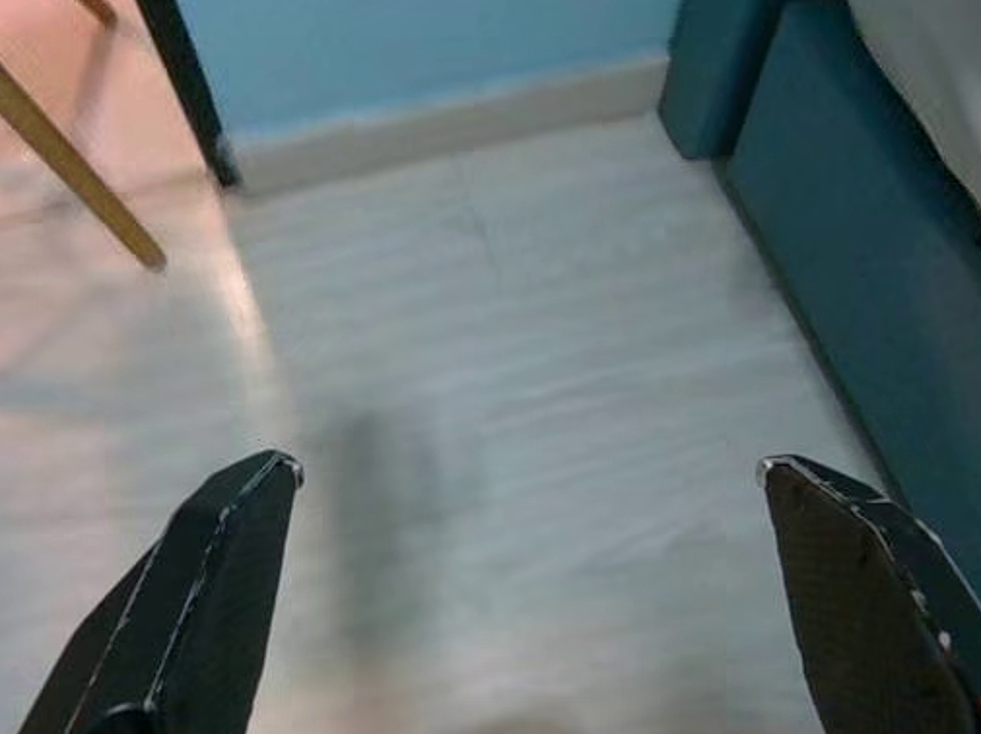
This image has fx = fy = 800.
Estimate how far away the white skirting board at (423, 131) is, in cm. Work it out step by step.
Actual size ≈ 42.2 cm
Edges: (238, 168), (663, 85)
Size in pixels = √((663 − 238)² + (168 − 85)²) = 433 px
Distance = focal length × actual size ÷ size in pixels = 800 × 42.2 ÷ 433 = 78.0 cm
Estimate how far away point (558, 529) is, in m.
0.620
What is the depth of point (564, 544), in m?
0.614
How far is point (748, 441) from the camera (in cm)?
66.3
